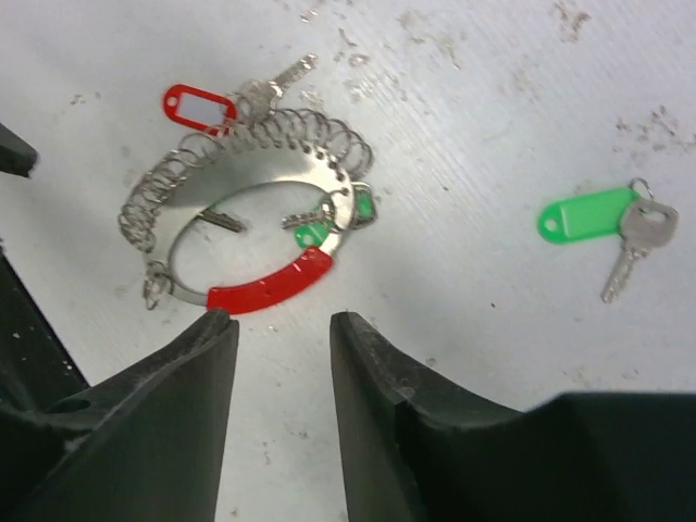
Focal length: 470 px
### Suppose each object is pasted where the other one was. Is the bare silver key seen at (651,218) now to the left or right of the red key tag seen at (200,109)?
left

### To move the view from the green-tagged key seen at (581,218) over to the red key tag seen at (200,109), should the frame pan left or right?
left

